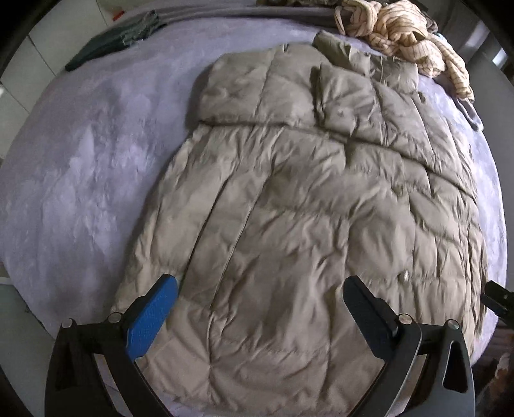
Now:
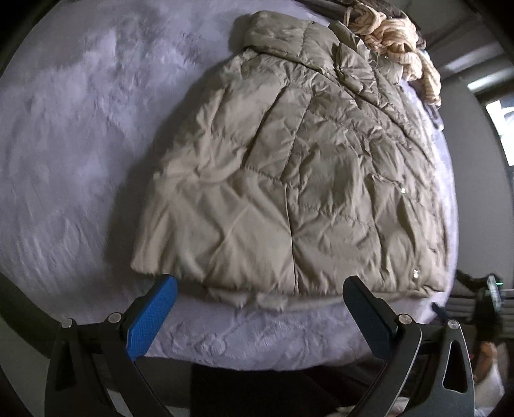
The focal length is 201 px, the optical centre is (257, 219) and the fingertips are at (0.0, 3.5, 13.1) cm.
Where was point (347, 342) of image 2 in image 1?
out of view
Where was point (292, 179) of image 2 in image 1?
[221, 308]
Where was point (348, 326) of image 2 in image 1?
out of view
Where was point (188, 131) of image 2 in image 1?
[133, 264]
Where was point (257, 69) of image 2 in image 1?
[200, 159]
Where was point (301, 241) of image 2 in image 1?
[217, 369]
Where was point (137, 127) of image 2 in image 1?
[111, 245]
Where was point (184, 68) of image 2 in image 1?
[142, 171]
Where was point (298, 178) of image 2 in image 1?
[227, 307]
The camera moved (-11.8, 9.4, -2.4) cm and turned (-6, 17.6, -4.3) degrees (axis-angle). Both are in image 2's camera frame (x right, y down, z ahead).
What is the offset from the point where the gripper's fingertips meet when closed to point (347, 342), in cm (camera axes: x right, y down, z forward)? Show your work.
Same point in image 1: out of view, so can't triangulate
Depth ~ 18.1 cm
Right of the camera ~ 10.3 cm
Down from the camera ~ 14.2 cm
Offset = (right, down, depth) - fingertips = (10.3, 14.2, 18.1) - (0.0, 3.5, 13.1) = (10.3, 10.7, 5.0) cm
Would the fingertips close on that exact spot? no
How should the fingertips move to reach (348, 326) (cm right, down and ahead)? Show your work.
Same point in image 1: out of view, so can't triangulate
Depth ~ 18.3 cm
Right of the camera ~ 10.1 cm
Down from the camera ~ 11.9 cm
Offset = (right, down, depth) - fingertips = (10.1, 11.9, 18.3) - (0.0, 3.5, 13.1) = (10.1, 8.4, 5.2) cm
Would the fingertips close on that exact spot? no
